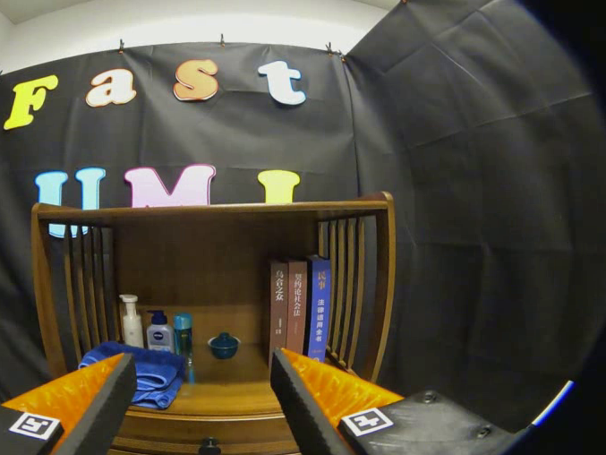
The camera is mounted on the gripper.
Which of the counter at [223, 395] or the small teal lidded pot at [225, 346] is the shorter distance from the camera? counter
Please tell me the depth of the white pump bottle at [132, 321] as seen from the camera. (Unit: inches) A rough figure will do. 21
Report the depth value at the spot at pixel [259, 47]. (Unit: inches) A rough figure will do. 46
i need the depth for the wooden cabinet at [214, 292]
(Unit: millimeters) 704
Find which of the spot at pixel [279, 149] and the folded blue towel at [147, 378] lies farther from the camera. spot at pixel [279, 149]
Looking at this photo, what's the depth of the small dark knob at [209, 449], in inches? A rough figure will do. 14
